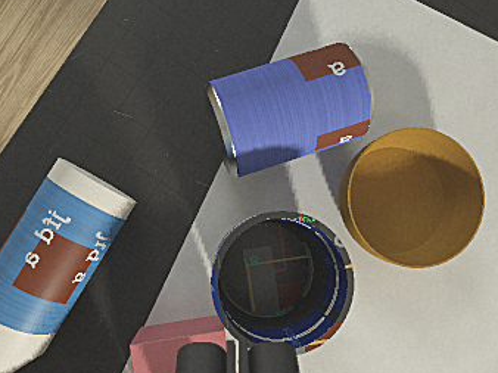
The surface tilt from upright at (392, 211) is 90°.
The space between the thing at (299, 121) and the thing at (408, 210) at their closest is 0.8 centimetres.
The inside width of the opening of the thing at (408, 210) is 10.5 centimetres.
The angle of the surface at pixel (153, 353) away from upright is 90°.
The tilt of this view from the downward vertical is 8°.
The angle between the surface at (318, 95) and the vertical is 84°.
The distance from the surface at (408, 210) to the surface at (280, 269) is 12.3 centimetres.
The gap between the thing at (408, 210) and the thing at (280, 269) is 2.7 centimetres.
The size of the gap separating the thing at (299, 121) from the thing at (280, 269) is 3.1 centimetres.
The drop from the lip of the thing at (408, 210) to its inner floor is 3.8 centimetres.
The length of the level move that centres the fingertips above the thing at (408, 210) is 16.1 centimetres.
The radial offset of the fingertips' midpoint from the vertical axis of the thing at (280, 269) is 4.0 centimetres.
